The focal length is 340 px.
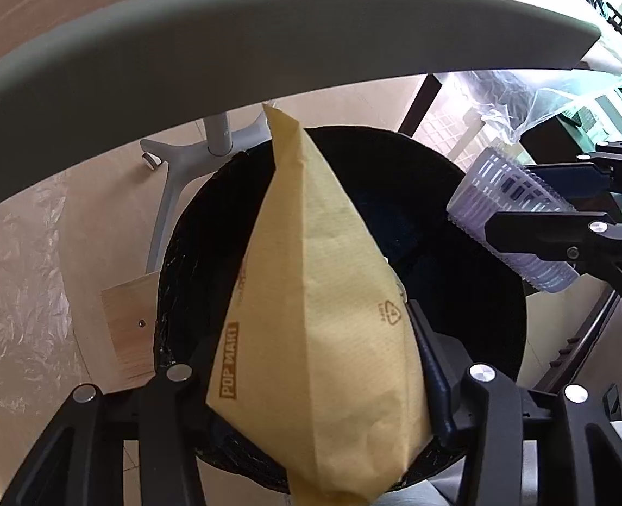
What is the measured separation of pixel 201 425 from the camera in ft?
0.21

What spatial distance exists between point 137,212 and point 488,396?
1019mm

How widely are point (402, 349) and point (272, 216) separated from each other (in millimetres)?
44

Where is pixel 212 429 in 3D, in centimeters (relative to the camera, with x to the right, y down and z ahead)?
(-2.3, 4.0, 6.6)

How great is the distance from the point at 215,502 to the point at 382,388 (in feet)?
2.87

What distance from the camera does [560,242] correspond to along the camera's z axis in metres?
0.10

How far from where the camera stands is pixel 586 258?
87 millimetres

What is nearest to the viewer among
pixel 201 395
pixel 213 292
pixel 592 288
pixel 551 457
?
pixel 551 457

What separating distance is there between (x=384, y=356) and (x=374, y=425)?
0.02 metres

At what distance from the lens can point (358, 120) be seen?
1.05 m

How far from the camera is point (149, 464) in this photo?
49mm

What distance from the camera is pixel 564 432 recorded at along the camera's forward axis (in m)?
0.05

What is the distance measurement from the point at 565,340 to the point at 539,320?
0.381ft

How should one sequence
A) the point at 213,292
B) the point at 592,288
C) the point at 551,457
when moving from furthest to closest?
1. the point at 592,288
2. the point at 213,292
3. the point at 551,457

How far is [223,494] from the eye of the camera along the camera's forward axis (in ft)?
2.14

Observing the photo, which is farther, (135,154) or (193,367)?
(135,154)

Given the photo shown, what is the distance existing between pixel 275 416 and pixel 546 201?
5.70 inches

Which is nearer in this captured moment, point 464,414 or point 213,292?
point 464,414

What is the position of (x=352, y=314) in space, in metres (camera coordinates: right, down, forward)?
(0.009, 0.014, 0.073)

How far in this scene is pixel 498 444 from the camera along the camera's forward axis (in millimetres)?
50

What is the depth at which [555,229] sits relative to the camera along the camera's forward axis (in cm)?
10.0

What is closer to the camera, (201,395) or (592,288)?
(201,395)

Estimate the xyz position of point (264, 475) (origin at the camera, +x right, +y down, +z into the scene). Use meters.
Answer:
(-0.023, 0.106, 0.132)
